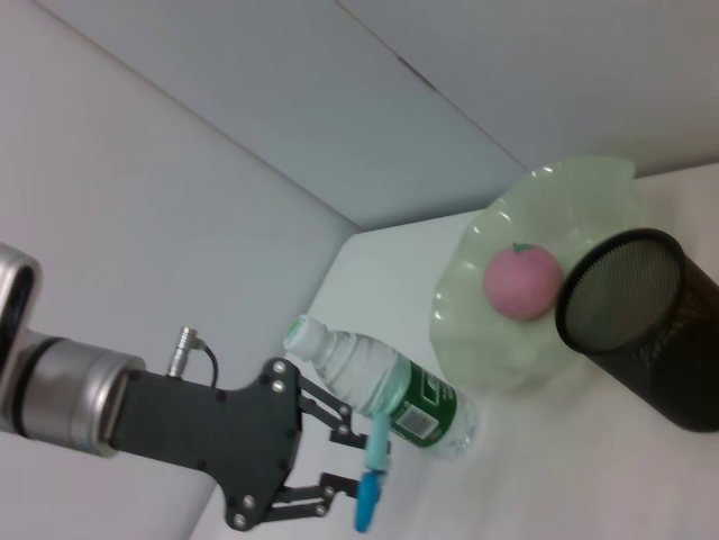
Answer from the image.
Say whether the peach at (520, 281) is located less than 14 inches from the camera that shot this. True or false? false
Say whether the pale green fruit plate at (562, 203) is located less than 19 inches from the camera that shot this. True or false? false
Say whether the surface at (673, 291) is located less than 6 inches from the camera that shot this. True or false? false
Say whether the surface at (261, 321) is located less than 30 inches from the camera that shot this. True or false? false
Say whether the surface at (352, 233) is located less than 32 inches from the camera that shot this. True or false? false
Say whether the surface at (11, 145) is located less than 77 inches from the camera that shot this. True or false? true
